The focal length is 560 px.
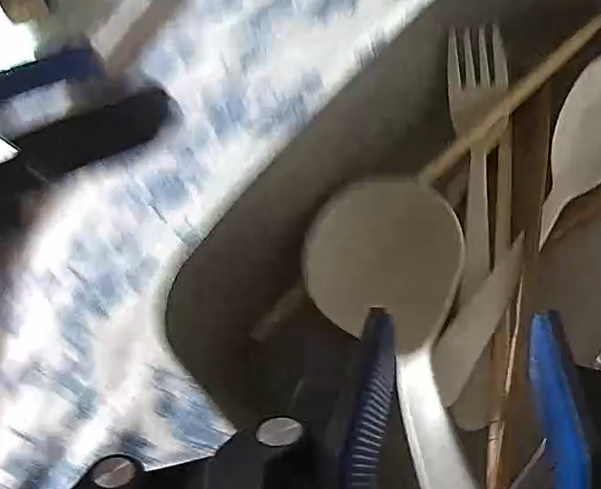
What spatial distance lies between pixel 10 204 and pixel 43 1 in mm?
505

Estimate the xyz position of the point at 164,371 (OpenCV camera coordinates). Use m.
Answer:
(-0.060, 0.054, 0.231)

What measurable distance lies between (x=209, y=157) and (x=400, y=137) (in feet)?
0.361

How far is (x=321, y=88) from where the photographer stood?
273 mm

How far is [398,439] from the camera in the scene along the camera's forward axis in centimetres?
17.5

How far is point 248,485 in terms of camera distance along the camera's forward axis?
7.2 centimetres

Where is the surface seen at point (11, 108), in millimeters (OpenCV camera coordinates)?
(-108, -44, 179)

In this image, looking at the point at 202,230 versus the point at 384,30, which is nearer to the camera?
the point at 202,230

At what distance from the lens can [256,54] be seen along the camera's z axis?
312 mm

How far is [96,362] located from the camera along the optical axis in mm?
250

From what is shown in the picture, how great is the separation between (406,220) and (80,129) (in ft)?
0.375

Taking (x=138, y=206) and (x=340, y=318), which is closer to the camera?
(x=340, y=318)

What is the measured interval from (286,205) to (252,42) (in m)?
0.165

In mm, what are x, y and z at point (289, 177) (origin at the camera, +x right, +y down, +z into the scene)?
(-4, -23, 190)

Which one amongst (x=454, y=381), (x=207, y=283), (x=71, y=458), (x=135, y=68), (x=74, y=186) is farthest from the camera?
(x=135, y=68)

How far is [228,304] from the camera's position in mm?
197

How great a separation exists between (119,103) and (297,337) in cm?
11.5

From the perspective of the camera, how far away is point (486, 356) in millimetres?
165

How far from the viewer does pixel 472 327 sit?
0.165 metres

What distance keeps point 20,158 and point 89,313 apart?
171 mm

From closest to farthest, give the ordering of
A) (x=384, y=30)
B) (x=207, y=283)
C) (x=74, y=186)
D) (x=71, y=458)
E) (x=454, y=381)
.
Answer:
(x=454, y=381) < (x=207, y=283) < (x=71, y=458) < (x=384, y=30) < (x=74, y=186)

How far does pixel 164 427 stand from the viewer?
21.8 centimetres

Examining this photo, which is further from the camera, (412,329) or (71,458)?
(71,458)
